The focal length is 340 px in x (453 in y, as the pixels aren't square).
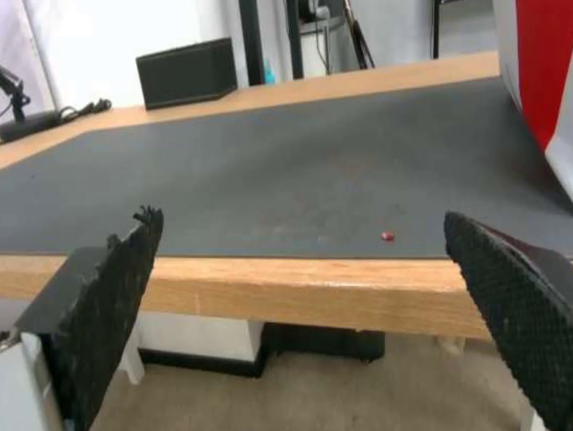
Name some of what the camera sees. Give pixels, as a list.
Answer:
- bag (555, 61)

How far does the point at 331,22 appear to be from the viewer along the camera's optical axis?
7.850ft

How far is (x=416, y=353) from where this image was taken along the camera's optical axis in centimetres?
117.9

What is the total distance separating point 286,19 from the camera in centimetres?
150.7

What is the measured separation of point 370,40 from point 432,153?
291.4 cm

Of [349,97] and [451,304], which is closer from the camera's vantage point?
[451,304]

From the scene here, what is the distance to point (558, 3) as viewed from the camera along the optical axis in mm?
210

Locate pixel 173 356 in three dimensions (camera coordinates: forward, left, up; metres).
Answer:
(1.311, 0.442, -0.411)

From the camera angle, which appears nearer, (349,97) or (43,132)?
(349,97)

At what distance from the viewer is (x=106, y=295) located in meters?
0.088

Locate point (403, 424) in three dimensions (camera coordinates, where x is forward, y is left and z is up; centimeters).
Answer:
(99.8, -34.2, -45.7)

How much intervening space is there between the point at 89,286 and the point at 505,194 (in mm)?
291

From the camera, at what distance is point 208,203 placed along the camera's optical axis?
0.338 metres

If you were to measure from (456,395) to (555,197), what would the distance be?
3.104 ft

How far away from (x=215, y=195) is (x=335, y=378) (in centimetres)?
94.2

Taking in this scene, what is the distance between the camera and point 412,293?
22.0cm

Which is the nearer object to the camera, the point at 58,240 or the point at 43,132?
the point at 58,240

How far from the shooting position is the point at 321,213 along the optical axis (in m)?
0.289
